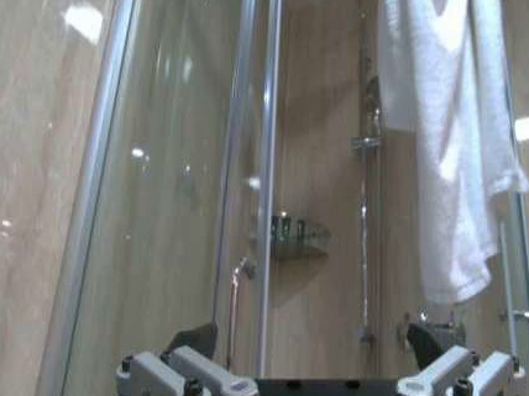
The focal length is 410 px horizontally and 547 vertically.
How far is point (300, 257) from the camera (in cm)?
160.8
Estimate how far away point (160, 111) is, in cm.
93.1
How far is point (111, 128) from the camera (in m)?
0.932
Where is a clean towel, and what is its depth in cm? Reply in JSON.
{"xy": [441, 53], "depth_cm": 65.4}
